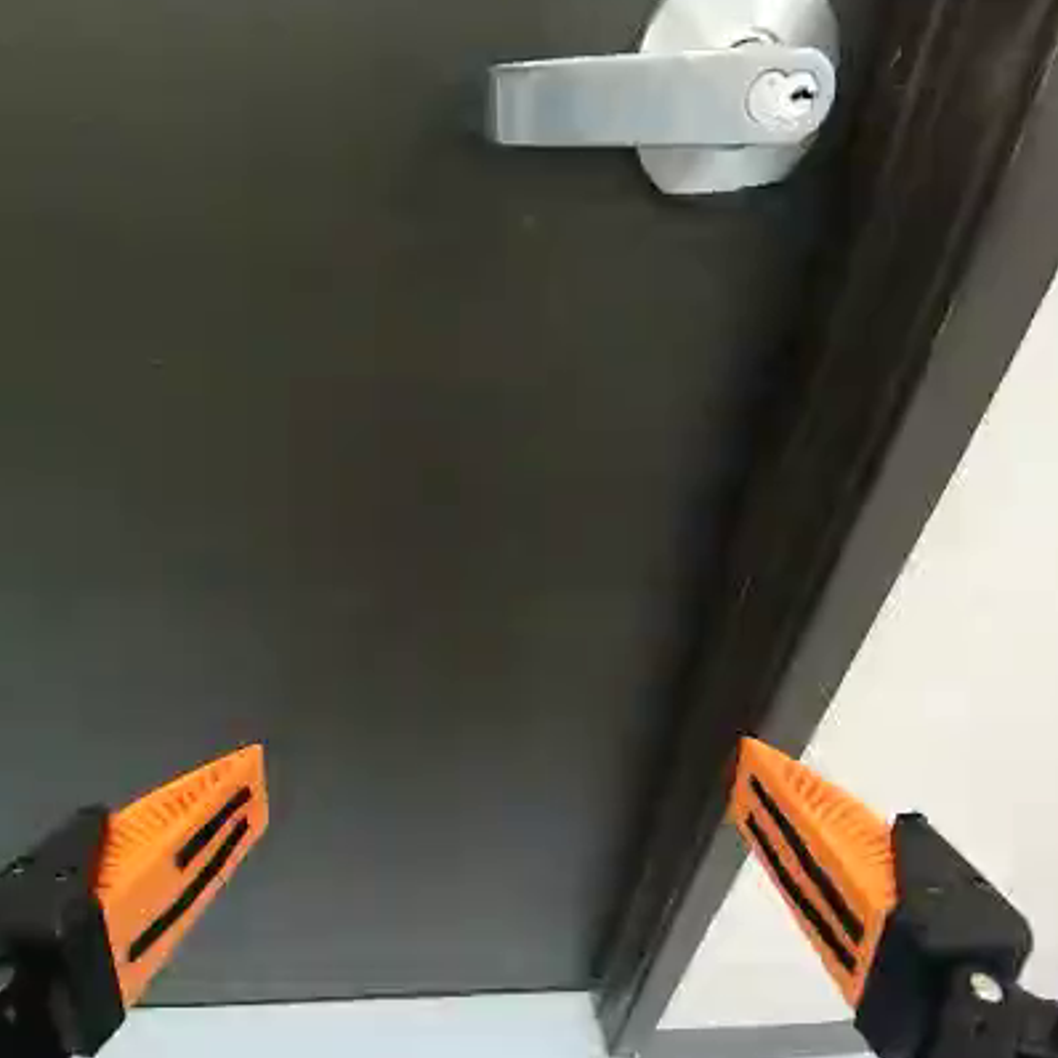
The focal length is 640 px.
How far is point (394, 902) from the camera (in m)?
0.703
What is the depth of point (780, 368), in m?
0.349
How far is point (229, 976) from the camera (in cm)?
79.6
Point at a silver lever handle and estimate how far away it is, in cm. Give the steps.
Pixel: (753, 97)
Edge pixels: (490, 95), (830, 95)
Size in the image = 830 - 490 = 340 px
True size: about 12.0 cm
Depth = focal length * true size / size in the image = 640 * 12.0 / 340 = 22.6 cm
